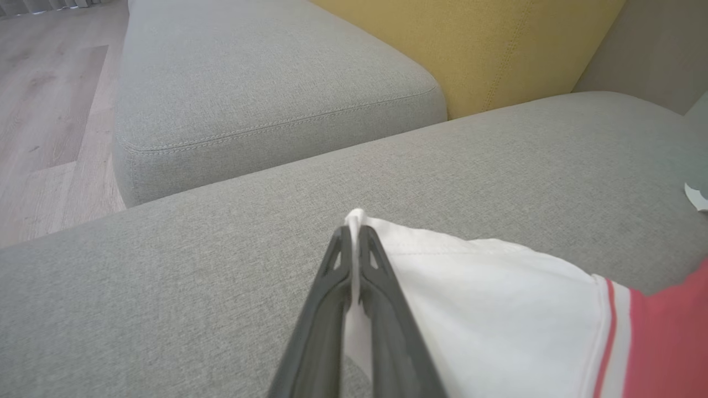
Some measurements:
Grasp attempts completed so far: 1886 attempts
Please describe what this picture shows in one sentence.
A two-fingered gripper is at the edge of a white and red piece of fabric lying on a grey sofa, with a yellow cushioned section behind it and a light wood-look floor at the upper left.

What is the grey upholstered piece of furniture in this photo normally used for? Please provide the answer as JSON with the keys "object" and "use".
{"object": "grey upholstered sofa", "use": "sitting or reclining"}

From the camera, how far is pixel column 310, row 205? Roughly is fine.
Pixel column 310, row 205 sits about 216 mm away.

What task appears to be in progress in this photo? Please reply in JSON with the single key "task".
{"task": "grasping a piece of fabric on a sofa with a gripper"}

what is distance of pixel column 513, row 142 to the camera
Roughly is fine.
292 mm.

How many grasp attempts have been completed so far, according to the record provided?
1886 attempts

